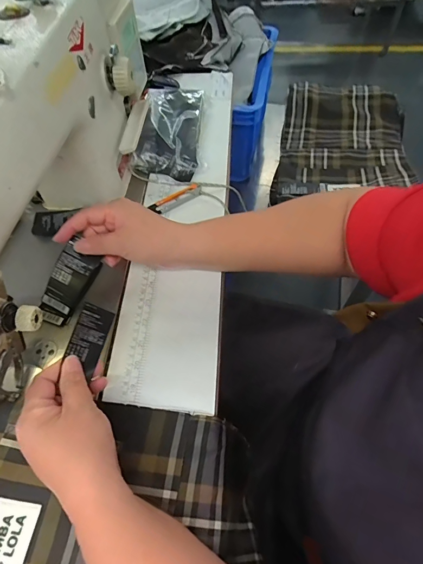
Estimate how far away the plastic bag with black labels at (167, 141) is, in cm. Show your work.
Edges: (178, 88), (178, 182)
True size ≈ 14.8 cm
Size in pixels = 182 − 88 = 94 px
Focal length ≈ 350 px
Distance from the camera = focal length × true size / size in pixels = 350 × 14.8 / 94 = 55.1 cm
